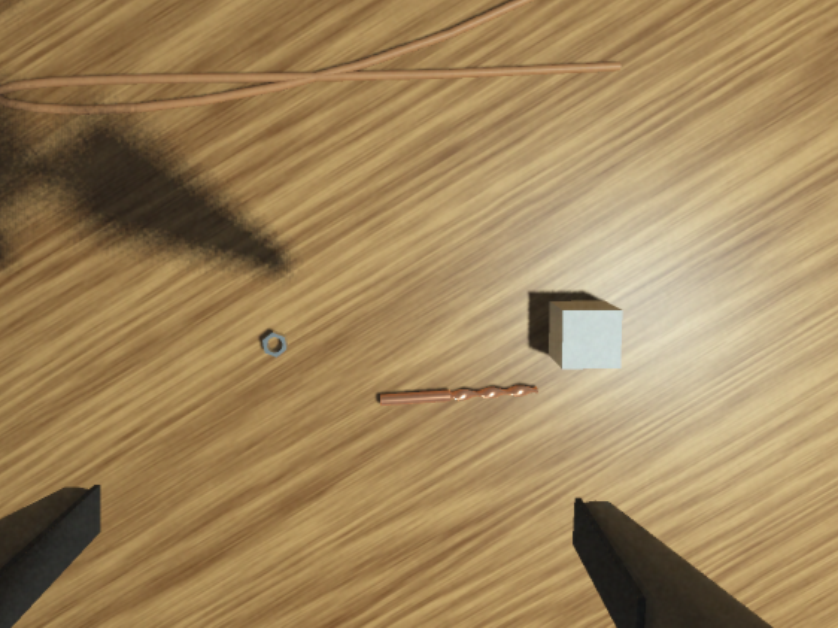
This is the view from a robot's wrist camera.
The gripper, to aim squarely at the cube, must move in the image up.
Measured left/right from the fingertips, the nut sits 4.3 cm left.
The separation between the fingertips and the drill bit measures 17.7 cm.
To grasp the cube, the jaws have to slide right.
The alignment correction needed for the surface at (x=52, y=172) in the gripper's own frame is 13.5 cm left and 7.7 cm up.
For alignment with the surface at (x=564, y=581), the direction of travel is right.
